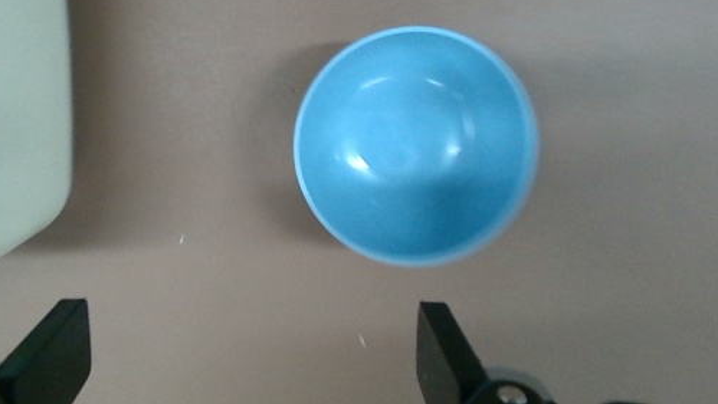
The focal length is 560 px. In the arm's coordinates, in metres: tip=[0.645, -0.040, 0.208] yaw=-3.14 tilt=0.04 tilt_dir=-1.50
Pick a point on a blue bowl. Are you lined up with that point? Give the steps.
Blue bowl: pixel (416, 140)
Where the gripper would land: (273, 202)
Offset right in the image ≈ 0.091 m
Offset up in the image ≈ 0.041 m
Image right, in the arm's axes = (cos(yaw), sin(yaw)) = (cos(-3.14), sin(-3.14)) = (-1.000, -0.002)
Image up, in the arm's axes = (-sin(yaw), cos(yaw)) = (0.002, -1.000)
Move = offset right × image right + offset up × image up = 0.091 × (-1.000, -0.002) + 0.041 × (0.002, -1.000) = (-0.091, -0.041) m
New position = tip + move = (0.645, -0.040) + (-0.091, -0.041) = (0.554, -0.081) m
Length of the move = √((-0.091)² + (-0.041)²) = 0.100 m
Lined up (within 0.02 m)? 0.100 ≥ 0.02, so no
